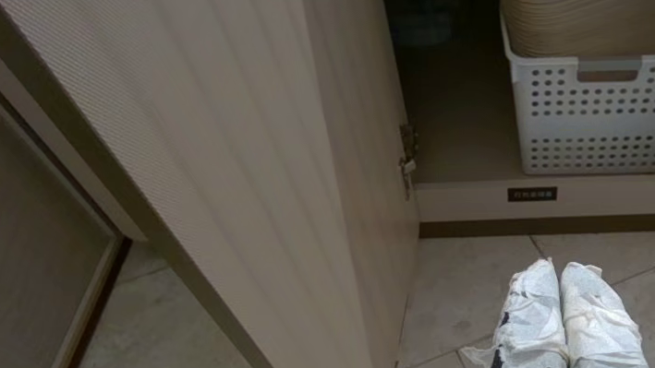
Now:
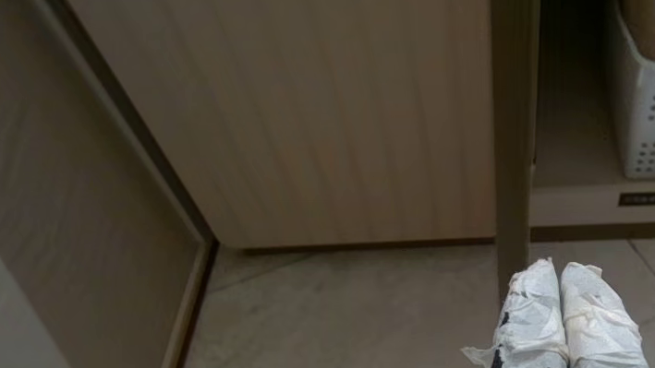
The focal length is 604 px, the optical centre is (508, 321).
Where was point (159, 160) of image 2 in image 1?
[53, 154]
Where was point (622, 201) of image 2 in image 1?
[511, 196]
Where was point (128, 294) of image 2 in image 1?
[15, 283]
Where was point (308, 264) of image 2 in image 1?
hidden
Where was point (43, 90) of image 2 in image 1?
out of view
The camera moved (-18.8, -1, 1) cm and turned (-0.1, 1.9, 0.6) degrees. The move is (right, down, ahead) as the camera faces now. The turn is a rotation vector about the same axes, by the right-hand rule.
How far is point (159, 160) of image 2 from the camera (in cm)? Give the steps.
Match in image 1: (53, 154)
Lens distortion: small
Corrected for the turn = (53, 154) rotated by (0.1, -1.9, -0.6) degrees = (19, 153)
Disparity in x = 19 - 159 = -140 px
Pixels from centre = 19 - 508 = -489 px
Depth = (focal length × move right - pixels from centre × move ahead) / disparity = (604 × (-18.8) - (-489) × 1) / (-140) = (-11355.2 - (-489)) / (-140) = -10866.2 / (-140) = 77.6 cm
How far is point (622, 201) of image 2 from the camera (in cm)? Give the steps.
Match in image 1: (511, 196)
Lens distortion: small
Corrected for the turn = (511, 196) rotated by (0.1, -1.9, -0.6) degrees = (490, 195)
Disparity in x = 490 - 622 = -132 px
Pixels from centre = 490 - 508 = -18 px
Depth = (focal length × move right - pixels from centre × move ahead) / disparity = (604 × (-18.8) - (-18) × 1) / (-132) = (-11355.2 - (-18)) / (-132) = -11337.2 / (-132) = 85.9 cm
